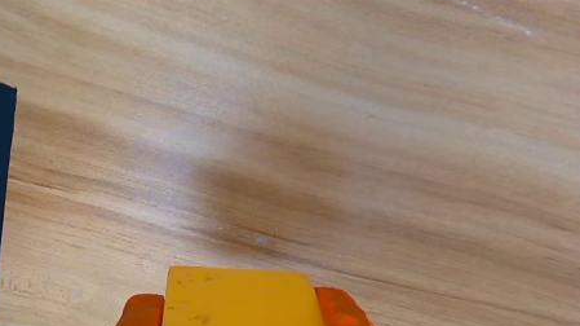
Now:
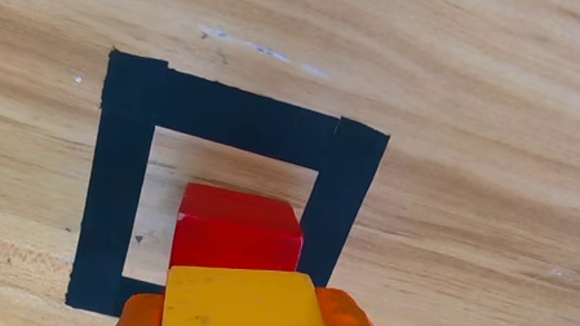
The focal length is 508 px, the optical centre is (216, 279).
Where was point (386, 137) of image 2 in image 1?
[14, 90]
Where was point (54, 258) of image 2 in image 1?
out of view
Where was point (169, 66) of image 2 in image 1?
out of view
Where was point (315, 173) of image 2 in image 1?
out of view
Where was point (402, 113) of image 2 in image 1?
[21, 65]
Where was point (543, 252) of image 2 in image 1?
[197, 205]
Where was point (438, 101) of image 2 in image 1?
[51, 52]
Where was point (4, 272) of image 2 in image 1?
out of view
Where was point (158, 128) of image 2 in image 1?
out of view
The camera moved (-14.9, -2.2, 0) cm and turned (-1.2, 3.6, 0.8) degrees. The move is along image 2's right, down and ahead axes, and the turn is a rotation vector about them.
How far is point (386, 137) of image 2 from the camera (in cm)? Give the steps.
Same point in image 1: (14, 90)
Lens distortion: small
Without the rotation = (14, 90) rotated by (1.2, -3.6, -0.8) degrees = (-29, 75)
Disparity in x = -29 - 386 = -415 px
Pixels from centre = -29 - 216 = -245 px
Depth = (focal length * move right - pixels from centre * move ahead) / disparity = (508 * (-14.9) - (-245) * 0) / (-415) = (-7569.2 - 0) / (-415) = -7569.2 / (-415) = 18.2 cm
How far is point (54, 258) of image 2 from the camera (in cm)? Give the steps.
Same point in image 1: out of view, so can't triangulate
Depth by eye ≈ 20.6 cm
